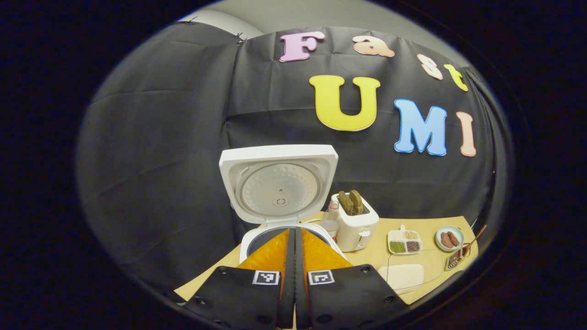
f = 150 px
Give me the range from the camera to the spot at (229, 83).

78.7 cm

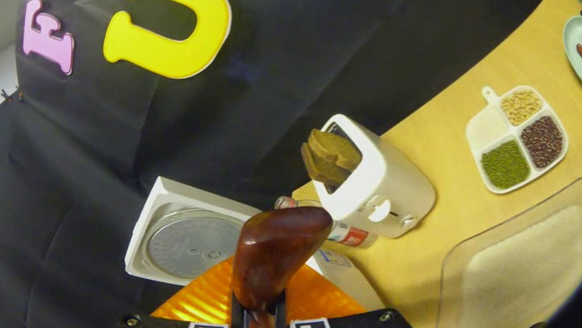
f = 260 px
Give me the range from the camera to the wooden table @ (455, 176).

35.9 cm

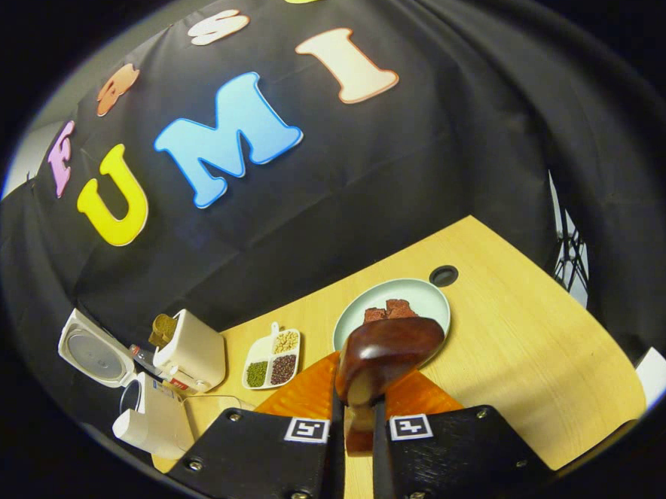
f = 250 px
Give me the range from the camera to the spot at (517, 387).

17.0 cm

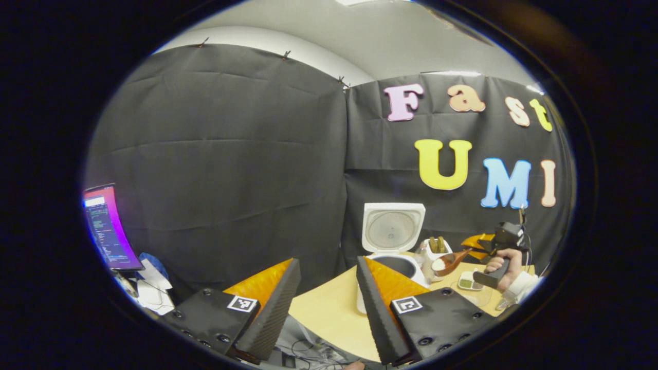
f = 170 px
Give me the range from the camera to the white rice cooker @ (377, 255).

66.6 cm

